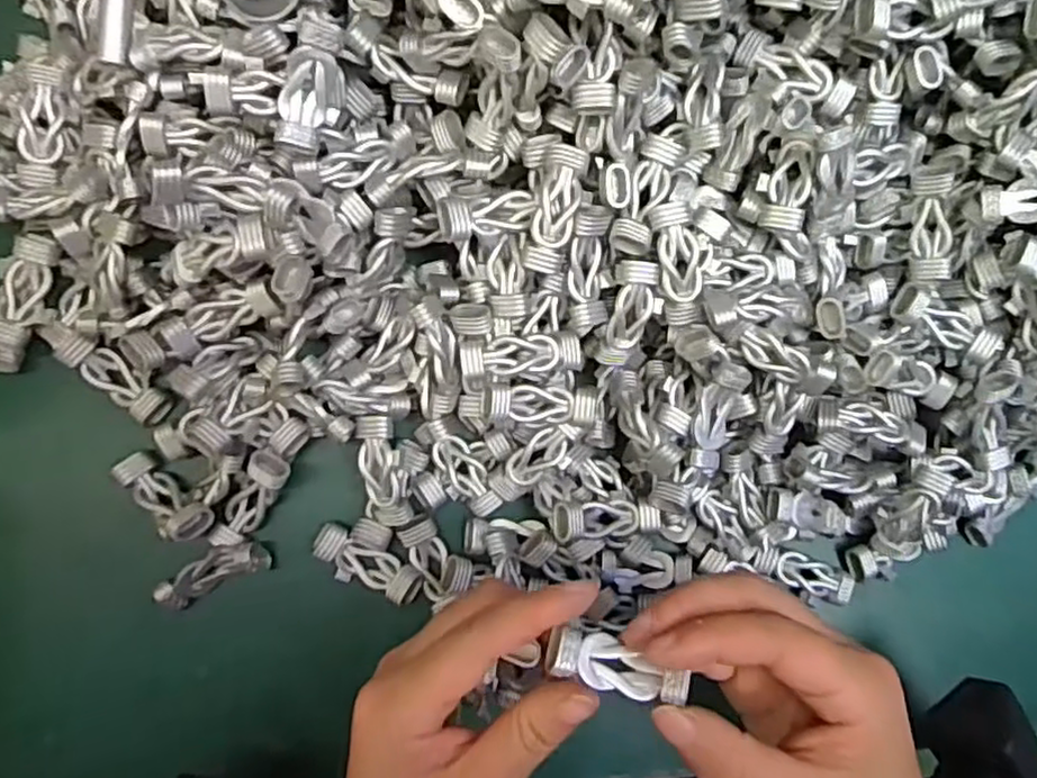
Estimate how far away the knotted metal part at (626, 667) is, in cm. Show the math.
Endpoints: (546, 644), (690, 689)
True size ~ 4.4 cm
Size in pixels = sqrt((690 - 546)**2 + (689 - 644)**2) = 151 px
Focal length ~ 770 px
Distance = focal length * true size / size in pixels = 770 * 4.4 / 151 = 22.4 cm
